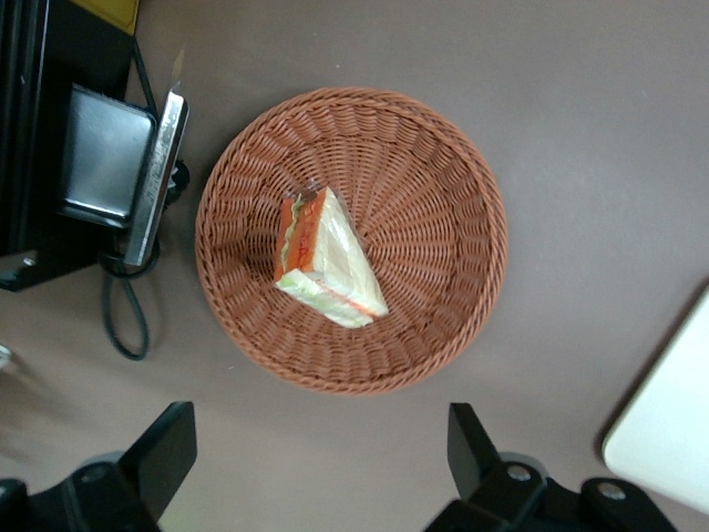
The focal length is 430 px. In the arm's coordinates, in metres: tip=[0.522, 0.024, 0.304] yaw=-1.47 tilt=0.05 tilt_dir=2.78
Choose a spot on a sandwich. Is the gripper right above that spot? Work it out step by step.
Sandwich: at (326, 261)
Spot straight below the gripper: (346, 285)
Offset right in the picture ≈ -0.016 m
Offset up in the picture ≈ 0.024 m
Picture right, in the arm's axes = (cos(yaw), sin(yaw)) = (cos(-1.47), sin(-1.47)) = (0.101, -0.995)
Picture up, in the arm's axes = (-sin(yaw), cos(yaw)) = (0.995, 0.101)
Move = offset right × picture right + offset up × picture up = -0.016 × (0.101, -0.995) + 0.024 × (0.995, 0.101) = (0.022, 0.018) m
New position = tip + move = (0.522, 0.024) + (0.022, 0.018) = (0.544, 0.042) m
Distance to move = √(0.022² + 0.018²) = 0.028 m
Lined up (within 0.02 m)? 0.028 ≥ 0.02, so no
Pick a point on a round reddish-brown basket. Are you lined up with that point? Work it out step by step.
Round reddish-brown basket: at (442, 222)
Spot straight below the gripper: (346, 285)
Offset right in the picture ≈ 0.094 m
Offset up in the picture ≈ 0.045 m
Picture right, in the arm's axes = (cos(yaw), sin(yaw)) = (cos(-1.47), sin(-1.47)) = (0.101, -0.995)
Picture up, in the arm's axes = (-sin(yaw), cos(yaw)) = (0.995, 0.101)
Move = offset right × picture right + offset up × picture up = 0.094 × (0.101, -0.995) + 0.045 × (0.995, 0.101) = (0.054, -0.089) m
New position = tip + move = (0.522, 0.024) + (0.054, -0.089) = (0.576, -0.065) m
Distance to move = √(0.054² + (-0.089)²) = 0.104 m
Lined up (within 0.02 m)? 0.104 ≥ 0.02, so no
